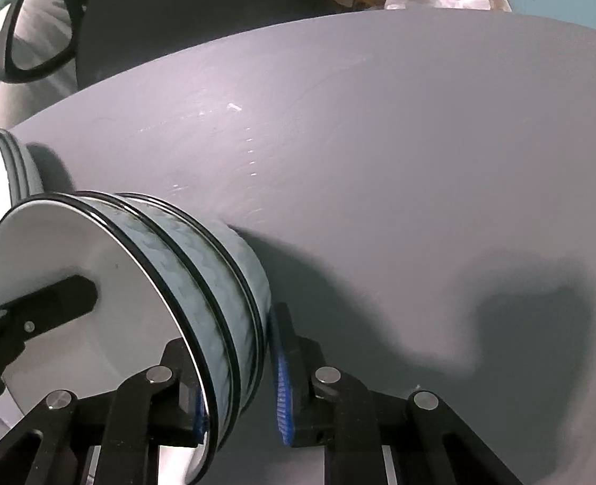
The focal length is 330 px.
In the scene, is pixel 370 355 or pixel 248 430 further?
pixel 248 430

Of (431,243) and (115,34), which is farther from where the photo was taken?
(115,34)

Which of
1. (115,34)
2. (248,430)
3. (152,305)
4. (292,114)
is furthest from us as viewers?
(115,34)

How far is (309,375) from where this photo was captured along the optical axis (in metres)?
0.084

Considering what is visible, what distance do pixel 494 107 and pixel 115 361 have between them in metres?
0.229

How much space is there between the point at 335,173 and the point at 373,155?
21 mm

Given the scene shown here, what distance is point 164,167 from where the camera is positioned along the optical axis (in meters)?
0.178

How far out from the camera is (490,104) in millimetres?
137

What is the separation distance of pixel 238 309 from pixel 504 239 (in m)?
0.133

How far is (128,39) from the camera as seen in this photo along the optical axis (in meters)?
0.420

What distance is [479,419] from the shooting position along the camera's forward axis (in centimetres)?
15.0

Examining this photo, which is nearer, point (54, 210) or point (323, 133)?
point (54, 210)

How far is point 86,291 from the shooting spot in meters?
0.123

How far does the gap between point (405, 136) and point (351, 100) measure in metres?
0.032

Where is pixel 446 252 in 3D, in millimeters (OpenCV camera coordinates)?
(74, 5, 149)

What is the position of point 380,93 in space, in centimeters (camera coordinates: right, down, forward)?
(4.4, -7.4, 14.9)

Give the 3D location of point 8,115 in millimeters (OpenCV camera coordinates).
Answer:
(-783, -356, 580)

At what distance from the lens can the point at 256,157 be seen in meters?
0.166

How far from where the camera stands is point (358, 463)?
5.2cm

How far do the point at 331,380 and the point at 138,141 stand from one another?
0.180 metres

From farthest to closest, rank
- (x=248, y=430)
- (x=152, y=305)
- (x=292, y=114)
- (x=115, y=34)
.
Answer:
(x=115, y=34) → (x=248, y=430) → (x=292, y=114) → (x=152, y=305)

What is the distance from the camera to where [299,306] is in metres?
0.168

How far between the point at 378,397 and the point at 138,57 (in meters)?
0.553
